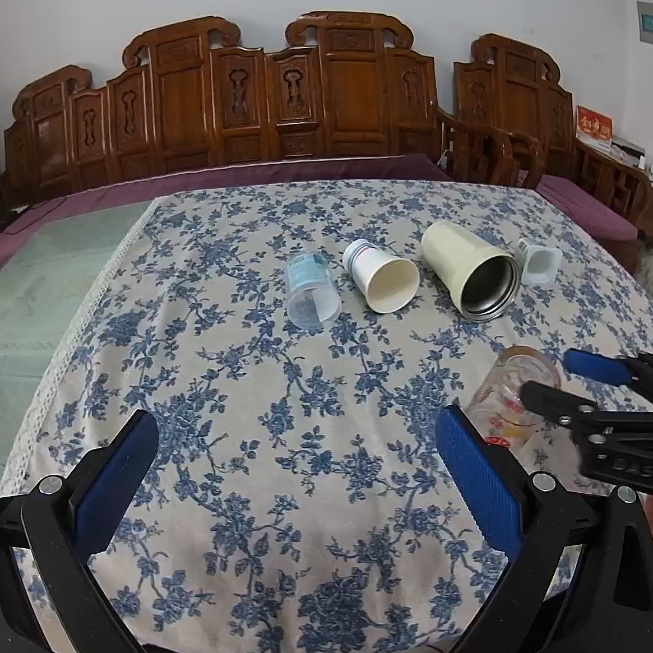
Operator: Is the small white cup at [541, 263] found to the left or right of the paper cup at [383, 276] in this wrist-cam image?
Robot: Right
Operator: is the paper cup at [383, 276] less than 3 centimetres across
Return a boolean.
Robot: False
